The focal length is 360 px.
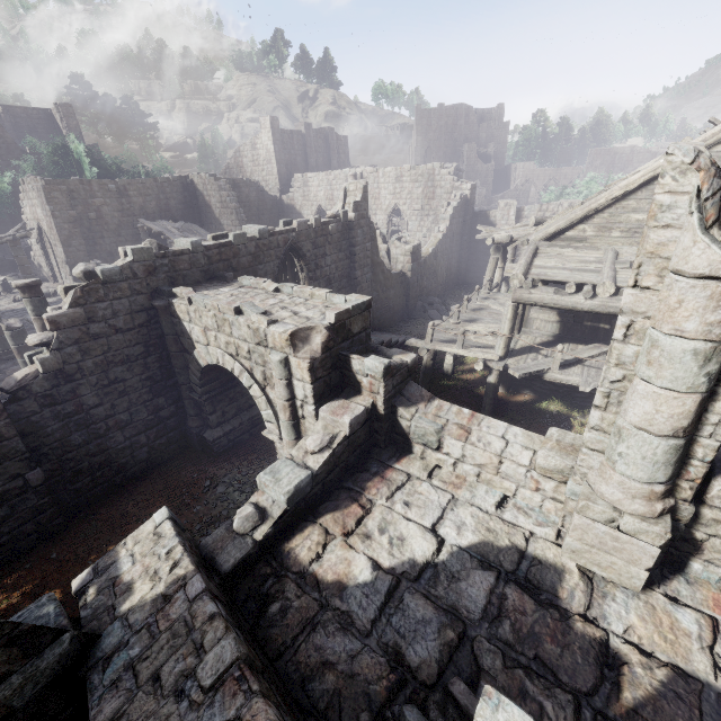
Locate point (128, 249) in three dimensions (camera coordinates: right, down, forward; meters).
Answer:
(-5.73, -2.75, 8.93)

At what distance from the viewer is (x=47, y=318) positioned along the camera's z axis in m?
7.79

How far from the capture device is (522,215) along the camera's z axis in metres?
27.2

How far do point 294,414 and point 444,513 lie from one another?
139 inches

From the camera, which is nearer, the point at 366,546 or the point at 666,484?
the point at 666,484

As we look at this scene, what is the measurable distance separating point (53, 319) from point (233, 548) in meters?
6.51

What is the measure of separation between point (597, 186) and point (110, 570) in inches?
1837

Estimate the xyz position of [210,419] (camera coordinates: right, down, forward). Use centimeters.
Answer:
(-447, 176, 1073)

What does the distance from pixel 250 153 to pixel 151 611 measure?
41.9 m

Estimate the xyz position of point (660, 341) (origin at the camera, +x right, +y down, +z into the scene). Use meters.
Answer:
(3.30, -0.20, 3.96)

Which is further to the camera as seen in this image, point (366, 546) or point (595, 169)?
point (595, 169)

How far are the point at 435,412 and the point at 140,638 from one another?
221 inches

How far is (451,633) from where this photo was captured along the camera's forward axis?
4641 millimetres

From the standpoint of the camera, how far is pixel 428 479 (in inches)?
277

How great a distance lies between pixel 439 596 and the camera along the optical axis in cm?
506

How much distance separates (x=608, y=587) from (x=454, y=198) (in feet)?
86.9

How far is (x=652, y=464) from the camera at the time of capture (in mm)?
4387

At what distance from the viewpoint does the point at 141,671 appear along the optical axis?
3570 millimetres

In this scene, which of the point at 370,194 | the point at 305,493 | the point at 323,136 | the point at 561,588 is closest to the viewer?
the point at 561,588

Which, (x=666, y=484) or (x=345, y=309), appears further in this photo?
(x=345, y=309)

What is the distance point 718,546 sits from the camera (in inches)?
190

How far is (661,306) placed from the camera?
3.91 metres

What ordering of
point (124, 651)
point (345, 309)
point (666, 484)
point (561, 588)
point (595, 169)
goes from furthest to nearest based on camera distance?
point (595, 169) > point (345, 309) > point (561, 588) > point (666, 484) > point (124, 651)
